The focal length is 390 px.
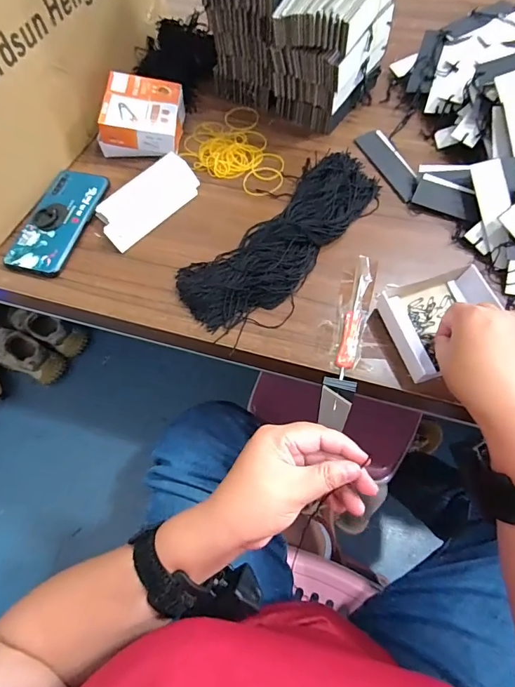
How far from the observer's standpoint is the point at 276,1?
1.463 ft

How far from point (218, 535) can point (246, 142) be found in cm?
49.2

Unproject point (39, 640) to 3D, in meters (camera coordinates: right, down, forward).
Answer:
(-0.160, 0.218, 0.288)

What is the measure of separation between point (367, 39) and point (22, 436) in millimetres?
1266

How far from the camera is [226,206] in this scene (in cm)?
50.6

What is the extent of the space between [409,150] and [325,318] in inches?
11.15

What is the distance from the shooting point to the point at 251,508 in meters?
0.280

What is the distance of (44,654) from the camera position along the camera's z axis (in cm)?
28.4

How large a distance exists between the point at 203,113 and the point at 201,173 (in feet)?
0.406

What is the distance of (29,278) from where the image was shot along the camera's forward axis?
0.469 meters

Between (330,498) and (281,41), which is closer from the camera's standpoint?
(330,498)

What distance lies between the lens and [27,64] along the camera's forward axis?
437 mm

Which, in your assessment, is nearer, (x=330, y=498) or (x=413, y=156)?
(x=330, y=498)

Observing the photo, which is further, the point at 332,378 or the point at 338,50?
the point at 338,50

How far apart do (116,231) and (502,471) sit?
456 millimetres

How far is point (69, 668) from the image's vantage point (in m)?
0.281

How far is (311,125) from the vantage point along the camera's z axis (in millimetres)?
549

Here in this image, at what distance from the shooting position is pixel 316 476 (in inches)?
11.14

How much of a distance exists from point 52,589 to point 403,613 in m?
0.402

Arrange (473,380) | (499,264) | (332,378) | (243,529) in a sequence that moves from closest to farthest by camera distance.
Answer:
(243,529) → (473,380) → (332,378) → (499,264)

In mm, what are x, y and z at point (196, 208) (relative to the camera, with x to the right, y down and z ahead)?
(-79, -174, 507)

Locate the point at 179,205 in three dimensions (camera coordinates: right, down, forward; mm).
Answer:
(-100, -176, 505)

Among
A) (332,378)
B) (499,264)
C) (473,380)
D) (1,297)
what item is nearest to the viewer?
(473,380)
